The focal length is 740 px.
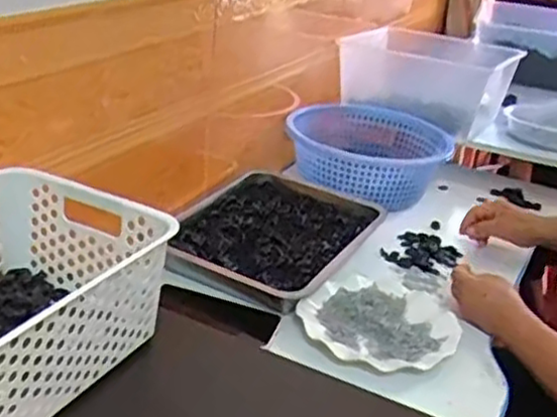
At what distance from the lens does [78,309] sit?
1.786 feet

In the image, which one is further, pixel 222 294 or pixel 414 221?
pixel 414 221

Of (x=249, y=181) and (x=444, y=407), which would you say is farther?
(x=249, y=181)

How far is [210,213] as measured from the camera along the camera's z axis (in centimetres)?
106.4

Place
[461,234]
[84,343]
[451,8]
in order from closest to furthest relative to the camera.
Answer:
[84,343] < [461,234] < [451,8]

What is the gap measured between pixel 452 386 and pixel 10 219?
1.644ft

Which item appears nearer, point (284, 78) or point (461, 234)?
point (461, 234)

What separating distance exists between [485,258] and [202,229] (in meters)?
0.471

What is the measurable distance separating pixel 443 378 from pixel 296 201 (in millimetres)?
423

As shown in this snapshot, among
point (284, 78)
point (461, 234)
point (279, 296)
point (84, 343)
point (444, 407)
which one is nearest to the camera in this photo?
point (84, 343)

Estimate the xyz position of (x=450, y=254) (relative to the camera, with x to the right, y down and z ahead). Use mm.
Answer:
(262, 70, 1127)

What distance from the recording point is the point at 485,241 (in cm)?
115.5

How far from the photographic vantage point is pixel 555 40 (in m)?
1.903

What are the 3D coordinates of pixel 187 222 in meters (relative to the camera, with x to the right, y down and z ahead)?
(-0.131, 0.020, 1.049)

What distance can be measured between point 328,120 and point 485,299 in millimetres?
553

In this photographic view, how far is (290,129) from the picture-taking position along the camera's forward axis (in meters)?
1.276

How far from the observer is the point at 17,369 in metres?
0.499

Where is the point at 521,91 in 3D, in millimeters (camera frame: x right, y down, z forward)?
(587, -285, 1798)

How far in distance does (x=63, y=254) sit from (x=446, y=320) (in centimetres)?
46.8

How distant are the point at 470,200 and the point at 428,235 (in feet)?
0.713

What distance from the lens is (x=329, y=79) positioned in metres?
1.440

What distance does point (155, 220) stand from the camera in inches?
25.40

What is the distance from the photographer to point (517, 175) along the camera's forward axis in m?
1.464
